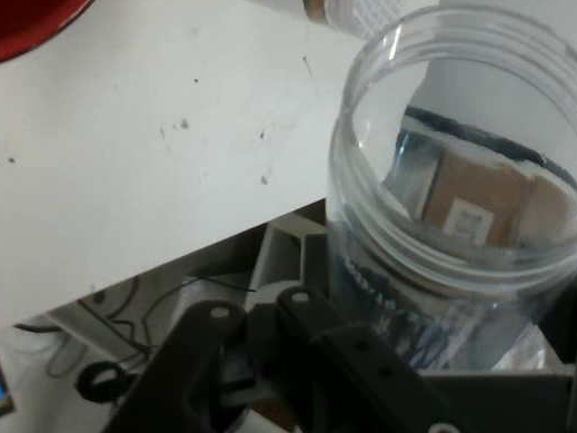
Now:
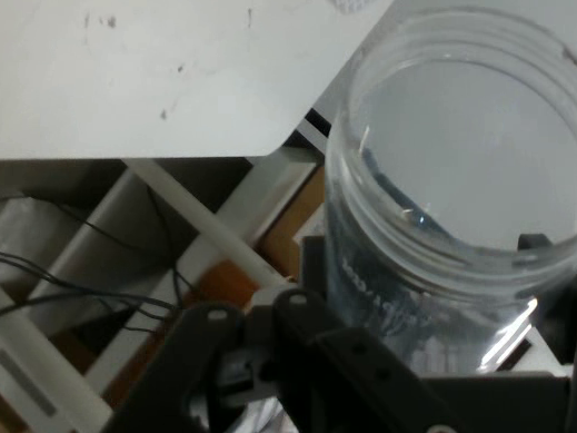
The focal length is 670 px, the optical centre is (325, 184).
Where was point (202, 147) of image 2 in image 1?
[312, 193]
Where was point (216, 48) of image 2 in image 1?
[287, 104]
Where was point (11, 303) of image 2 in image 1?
hidden
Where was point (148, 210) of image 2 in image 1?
[299, 257]
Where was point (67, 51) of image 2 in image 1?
[156, 164]
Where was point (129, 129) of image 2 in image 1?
[238, 205]
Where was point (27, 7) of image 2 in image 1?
[106, 143]
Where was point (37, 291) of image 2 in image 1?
hidden
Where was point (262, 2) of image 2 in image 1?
[314, 46]
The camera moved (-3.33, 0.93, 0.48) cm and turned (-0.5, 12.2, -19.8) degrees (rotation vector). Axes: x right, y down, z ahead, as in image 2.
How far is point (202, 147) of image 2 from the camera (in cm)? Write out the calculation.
Same point in image 1: (312, 193)
Lens distortion: small
With the camera's turn undone = (312, 193) rotated by (0.5, -12.2, 19.8) degrees = (168, 157)
Shift in x = 168 − 202 = -34 px
Pixels from centre = 168 − 325 = -157 px
Depth = (focal length × move right − pixels from centre × move ahead) / shift = (670 × (-3.33) − (-157) × 0.48) / (-34) = (-2231.1 − (-75.36)) / (-34) = -2155.74 / (-34) = 63.4 cm
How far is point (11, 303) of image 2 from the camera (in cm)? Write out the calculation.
Same point in image 1: hidden, so can't triangulate
Depth ≈ 77.2 cm
